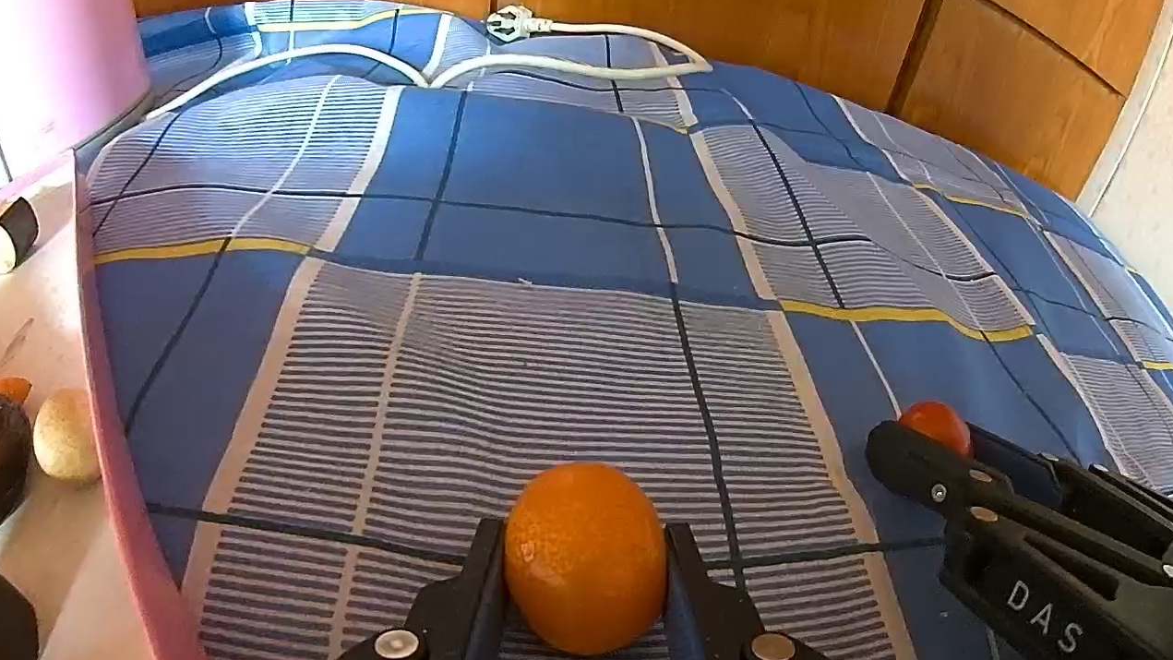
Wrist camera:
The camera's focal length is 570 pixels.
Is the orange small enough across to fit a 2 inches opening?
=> yes
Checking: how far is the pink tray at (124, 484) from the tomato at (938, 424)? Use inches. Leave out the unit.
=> 8.9
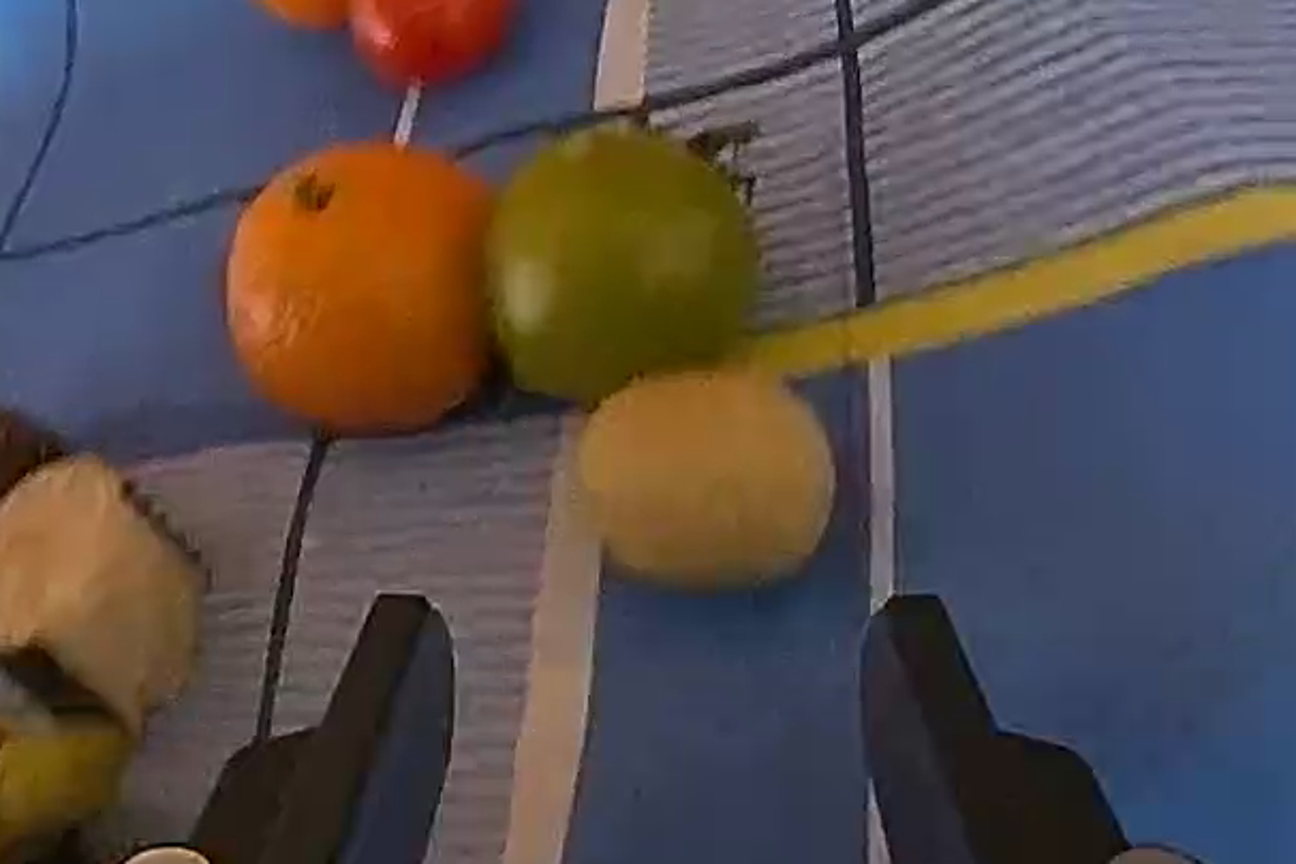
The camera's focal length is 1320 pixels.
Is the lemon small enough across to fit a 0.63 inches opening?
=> no
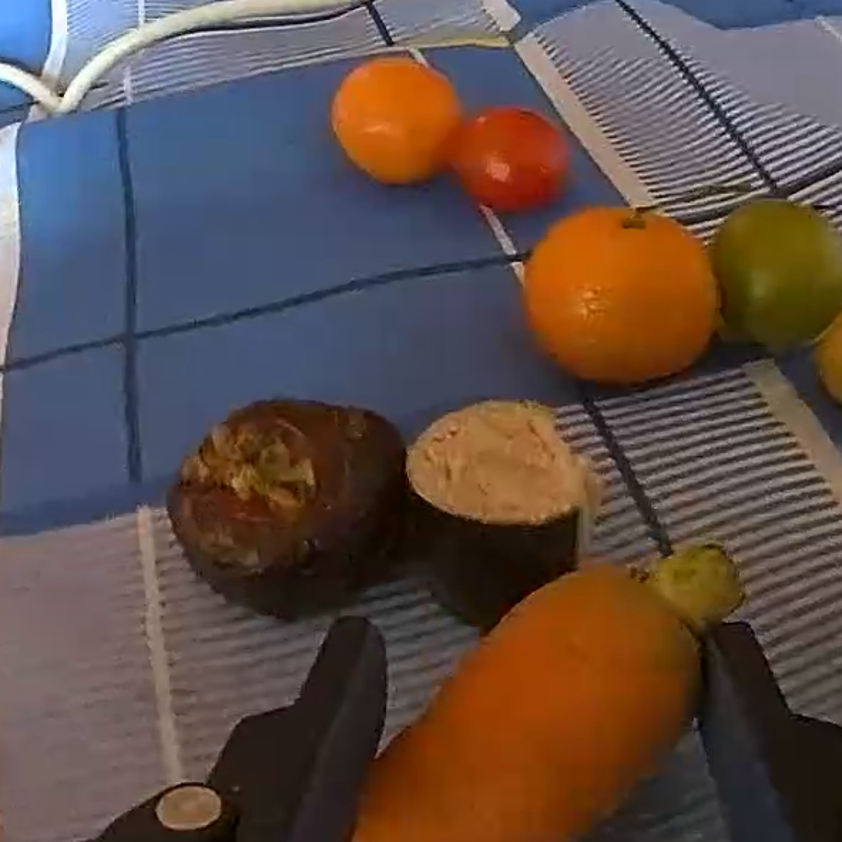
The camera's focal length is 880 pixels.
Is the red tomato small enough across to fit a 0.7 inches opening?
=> no
